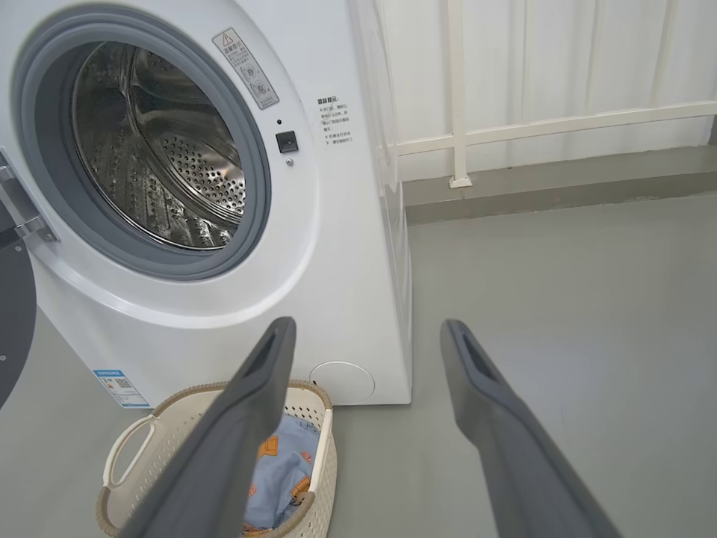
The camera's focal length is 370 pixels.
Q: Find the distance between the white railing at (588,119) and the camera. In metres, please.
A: 1.040 metres
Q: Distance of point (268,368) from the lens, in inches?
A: 3.0 inches
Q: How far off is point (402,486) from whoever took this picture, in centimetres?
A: 50.3 centimetres
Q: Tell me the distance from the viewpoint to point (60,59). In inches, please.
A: 14.8 inches
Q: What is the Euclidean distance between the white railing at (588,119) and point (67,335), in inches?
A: 52.4 inches
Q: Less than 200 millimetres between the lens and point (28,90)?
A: no
